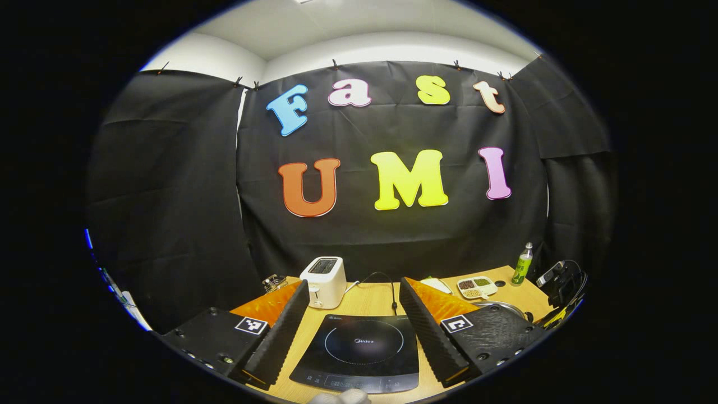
| pixel x=490, y=143 observed depth | 67.5 centimetres |
| pixel x=483, y=280 observed depth | 53.4 centimetres |
| pixel x=374, y=211 observed depth | 77.9 centimetres |
| pixel x=321, y=190 observed depth | 80.1 centimetres |
